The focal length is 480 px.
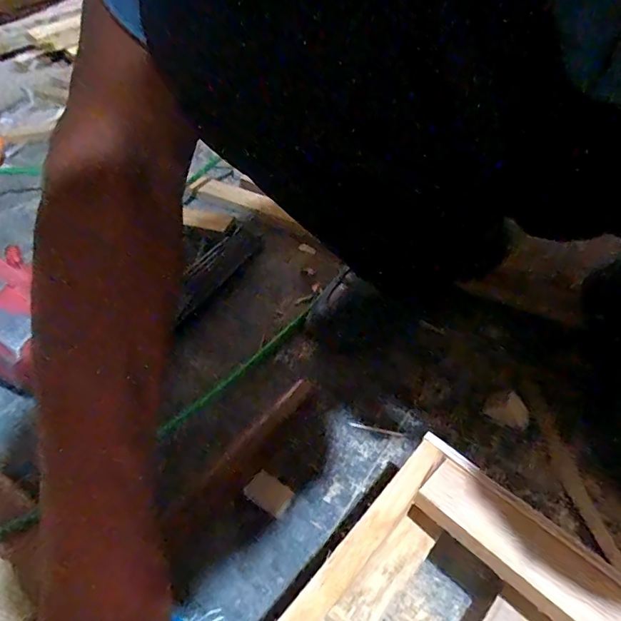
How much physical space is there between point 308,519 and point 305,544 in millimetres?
19

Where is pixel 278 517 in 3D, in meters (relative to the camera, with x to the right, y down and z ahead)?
(-0.026, 0.165, 0.378)

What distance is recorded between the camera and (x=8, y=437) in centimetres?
40.8

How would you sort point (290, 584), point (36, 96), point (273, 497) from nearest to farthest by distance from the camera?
1. point (290, 584)
2. point (273, 497)
3. point (36, 96)

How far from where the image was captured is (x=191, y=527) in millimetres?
374

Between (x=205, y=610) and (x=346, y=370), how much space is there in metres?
0.238

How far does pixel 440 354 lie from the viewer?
479mm

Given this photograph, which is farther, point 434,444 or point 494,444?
point 494,444

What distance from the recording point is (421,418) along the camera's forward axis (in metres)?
0.450

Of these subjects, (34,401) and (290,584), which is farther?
(34,401)

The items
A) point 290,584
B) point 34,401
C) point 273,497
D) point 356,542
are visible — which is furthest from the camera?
point 34,401

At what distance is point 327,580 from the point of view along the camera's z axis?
27.9 cm

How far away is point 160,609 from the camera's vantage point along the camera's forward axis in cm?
32.8

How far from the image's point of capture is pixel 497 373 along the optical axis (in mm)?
468

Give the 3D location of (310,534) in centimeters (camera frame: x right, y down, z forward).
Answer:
(0.0, 17.4, 37.1)

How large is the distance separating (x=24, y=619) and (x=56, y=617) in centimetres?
1.9

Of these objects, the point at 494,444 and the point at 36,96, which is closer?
the point at 494,444

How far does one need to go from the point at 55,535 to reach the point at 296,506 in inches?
7.06

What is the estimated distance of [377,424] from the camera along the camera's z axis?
449 millimetres

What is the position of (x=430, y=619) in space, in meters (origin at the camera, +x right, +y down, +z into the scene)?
(0.084, 0.216, 0.333)

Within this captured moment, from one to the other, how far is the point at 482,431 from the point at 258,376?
0.721ft

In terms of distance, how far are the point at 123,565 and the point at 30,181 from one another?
596mm

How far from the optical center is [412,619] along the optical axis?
33.2 cm
